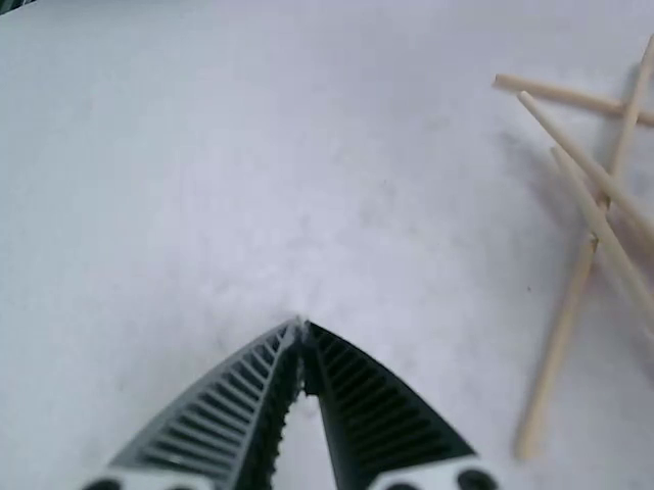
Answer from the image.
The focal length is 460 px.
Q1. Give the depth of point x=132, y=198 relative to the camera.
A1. Approx. 0.273 m.

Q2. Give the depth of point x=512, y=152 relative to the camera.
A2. Approx. 0.211 m.

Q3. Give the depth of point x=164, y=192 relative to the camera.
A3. Approx. 0.267 m.

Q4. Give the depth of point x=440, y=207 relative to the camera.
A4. Approx. 0.210 m.

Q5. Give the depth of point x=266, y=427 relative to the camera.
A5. Approx. 0.096 m.

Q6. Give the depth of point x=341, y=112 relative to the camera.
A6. Approx. 0.252 m.

